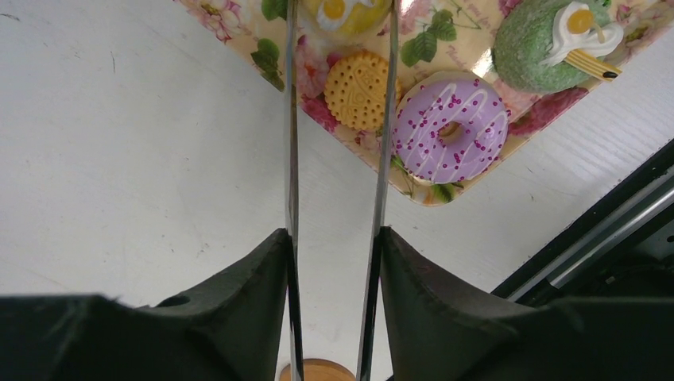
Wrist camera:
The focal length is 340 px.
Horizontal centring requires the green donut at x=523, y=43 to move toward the left.
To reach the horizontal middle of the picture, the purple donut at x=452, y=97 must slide left.
